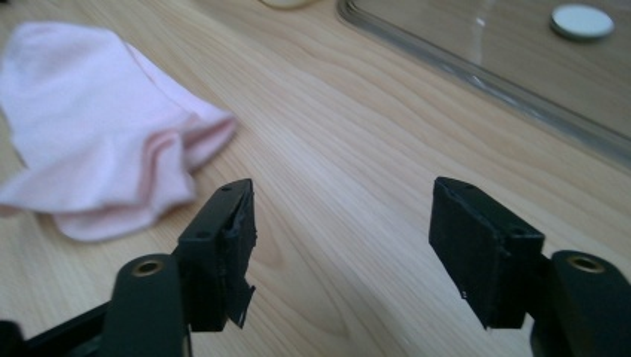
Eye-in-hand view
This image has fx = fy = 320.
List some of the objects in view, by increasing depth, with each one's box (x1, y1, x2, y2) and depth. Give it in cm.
pink cloth: [0, 22, 237, 241]; 16.6 cm
clear plastic tray: [338, 0, 631, 167]; 21.5 cm
white round lid: [552, 4, 615, 40]; 22.2 cm

